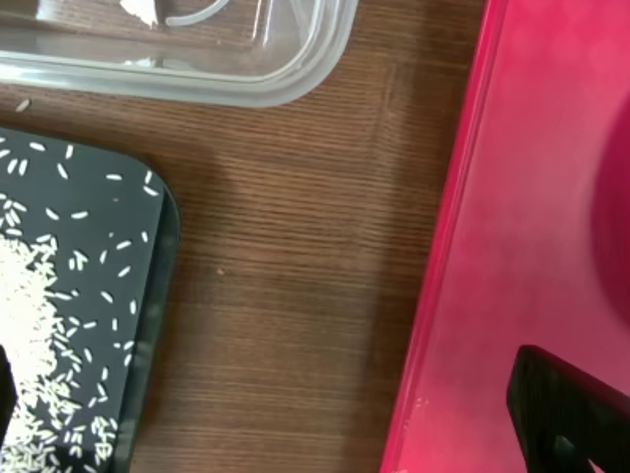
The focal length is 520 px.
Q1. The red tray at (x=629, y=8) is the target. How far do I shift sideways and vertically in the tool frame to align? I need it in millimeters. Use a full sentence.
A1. To center the red tray at (x=629, y=8) on the tool axis, the gripper moves 152 mm to the right and 47 mm up.

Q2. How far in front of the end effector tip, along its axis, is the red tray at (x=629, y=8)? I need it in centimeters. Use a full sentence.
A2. In the pointing direction, the distance still to close between the jaws and the red tray at (x=629, y=8) is 15.3 cm.

